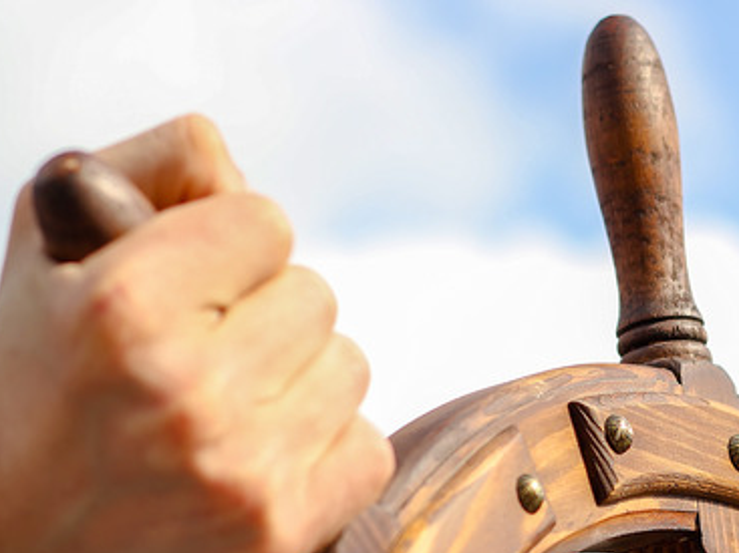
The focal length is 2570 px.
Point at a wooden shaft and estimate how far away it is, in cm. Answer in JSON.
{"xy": [641, 194], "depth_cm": 92.8}
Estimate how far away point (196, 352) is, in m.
0.679
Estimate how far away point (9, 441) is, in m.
0.684
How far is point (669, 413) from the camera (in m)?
0.872
